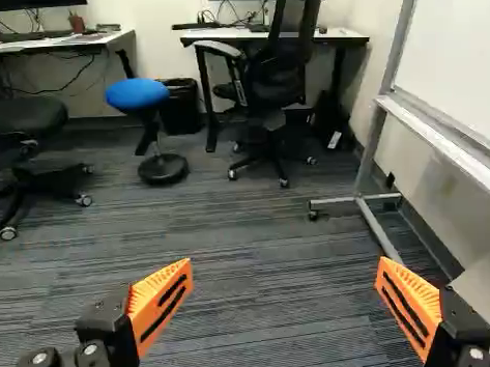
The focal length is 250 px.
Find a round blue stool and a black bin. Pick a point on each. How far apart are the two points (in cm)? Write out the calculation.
Round blue stool: pixel (137, 94), depth ~ 126.3 cm
Black bin: pixel (183, 107), depth ~ 207.4 cm
Offset across the image ~ 27.8 cm
Depth offset = 207.4 - 126.3 = 81.1 cm
Total distance = sqrt(offset across the image**2 + depth offset**2) = sqrt(27.8**2 + 81.1**2) = 85.7 cm
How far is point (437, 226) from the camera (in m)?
1.19
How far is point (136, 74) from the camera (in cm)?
205.0
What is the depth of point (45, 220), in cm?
137.8
